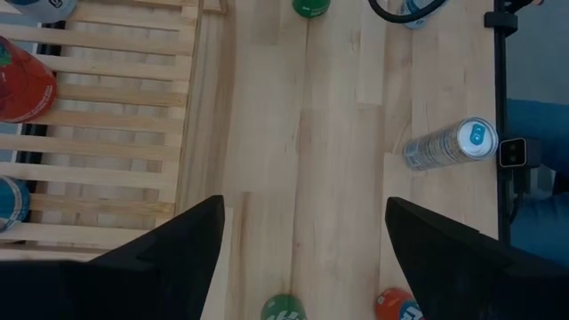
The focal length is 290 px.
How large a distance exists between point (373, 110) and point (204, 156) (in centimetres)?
28.2

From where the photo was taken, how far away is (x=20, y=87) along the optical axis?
0.763 ft

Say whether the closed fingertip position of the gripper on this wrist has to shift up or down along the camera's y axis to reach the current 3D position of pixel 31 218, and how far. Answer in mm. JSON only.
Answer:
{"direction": "down", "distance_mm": 31}

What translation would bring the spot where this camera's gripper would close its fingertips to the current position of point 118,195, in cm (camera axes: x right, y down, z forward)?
(-16.8, 1.1, 15.9)

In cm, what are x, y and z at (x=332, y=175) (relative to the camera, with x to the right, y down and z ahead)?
(7.3, 2.0, 45.5)

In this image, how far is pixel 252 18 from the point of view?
0.477 metres

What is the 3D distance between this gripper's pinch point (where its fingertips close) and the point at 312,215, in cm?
34.3

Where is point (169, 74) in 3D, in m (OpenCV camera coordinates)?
(-0.116, -0.088, 0.284)

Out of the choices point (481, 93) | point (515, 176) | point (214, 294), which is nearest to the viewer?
point (214, 294)

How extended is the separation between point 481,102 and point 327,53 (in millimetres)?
278

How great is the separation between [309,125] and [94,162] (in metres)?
0.297

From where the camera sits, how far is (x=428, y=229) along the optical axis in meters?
0.082

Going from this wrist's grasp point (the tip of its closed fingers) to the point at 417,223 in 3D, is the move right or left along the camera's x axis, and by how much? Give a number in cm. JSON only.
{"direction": "right", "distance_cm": 3.0}

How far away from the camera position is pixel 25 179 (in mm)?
262

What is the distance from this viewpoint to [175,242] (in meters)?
0.068

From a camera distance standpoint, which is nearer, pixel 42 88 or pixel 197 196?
pixel 42 88

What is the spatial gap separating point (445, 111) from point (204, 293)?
20.08 inches

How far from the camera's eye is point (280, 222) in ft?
1.445

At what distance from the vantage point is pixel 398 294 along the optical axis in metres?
0.408

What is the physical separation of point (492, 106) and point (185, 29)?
0.501 metres

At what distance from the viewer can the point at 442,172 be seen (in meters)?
0.470

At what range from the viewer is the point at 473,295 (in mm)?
67

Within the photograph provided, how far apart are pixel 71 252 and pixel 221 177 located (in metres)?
0.217

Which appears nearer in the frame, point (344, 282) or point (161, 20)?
point (161, 20)

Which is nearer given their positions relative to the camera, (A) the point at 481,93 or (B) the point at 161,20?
(B) the point at 161,20

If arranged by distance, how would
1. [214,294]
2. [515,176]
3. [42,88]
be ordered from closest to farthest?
[42,88] < [214,294] < [515,176]

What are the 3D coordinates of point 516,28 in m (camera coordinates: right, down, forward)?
(0.405, -0.237, 0.502)
